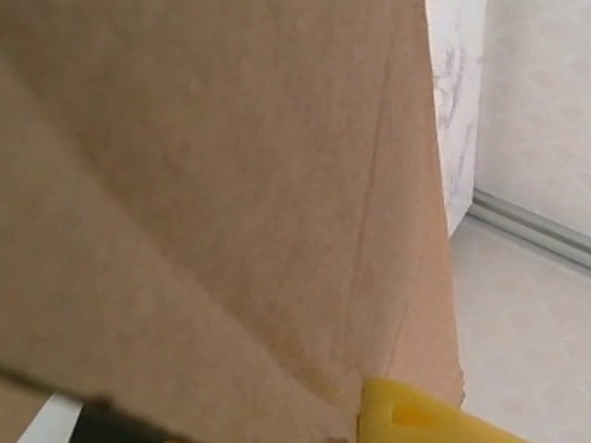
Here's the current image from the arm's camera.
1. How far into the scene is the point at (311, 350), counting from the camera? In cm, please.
8.6 cm from the camera.
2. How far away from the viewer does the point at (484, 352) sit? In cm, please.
Around 78.5 cm.
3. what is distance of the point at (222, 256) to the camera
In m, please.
I'd say 0.069 m.
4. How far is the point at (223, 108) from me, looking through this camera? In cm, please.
Roughly 6.7 cm.
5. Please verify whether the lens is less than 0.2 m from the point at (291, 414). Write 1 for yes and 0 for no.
1
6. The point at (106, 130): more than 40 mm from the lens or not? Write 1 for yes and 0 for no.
1
